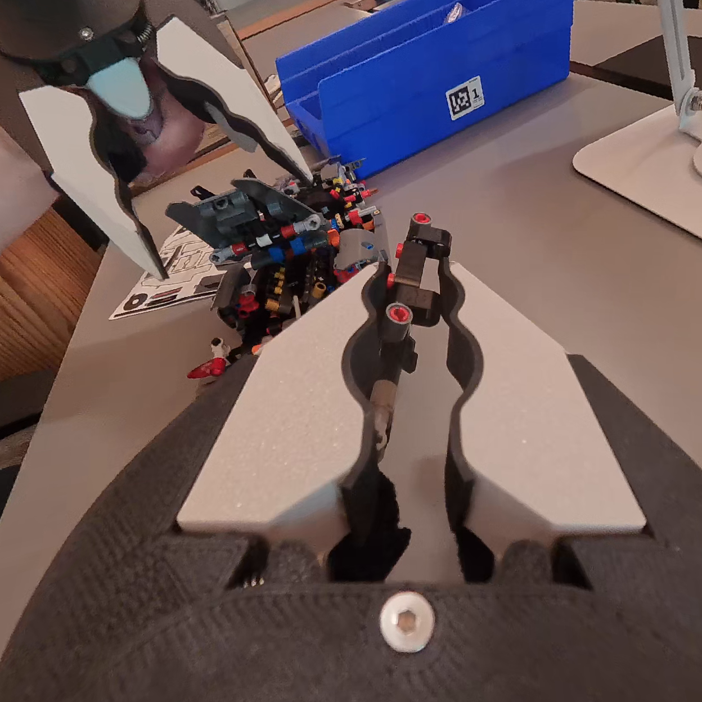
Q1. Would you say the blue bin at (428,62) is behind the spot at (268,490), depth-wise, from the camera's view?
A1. yes

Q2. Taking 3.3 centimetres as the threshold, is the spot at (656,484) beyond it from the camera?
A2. yes

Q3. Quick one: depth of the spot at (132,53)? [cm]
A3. 23.5 centimetres

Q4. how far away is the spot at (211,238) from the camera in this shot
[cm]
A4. 28.3 centimetres

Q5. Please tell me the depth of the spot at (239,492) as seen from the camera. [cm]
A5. 7.2 centimetres

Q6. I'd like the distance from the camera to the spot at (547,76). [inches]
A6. 17.3 inches

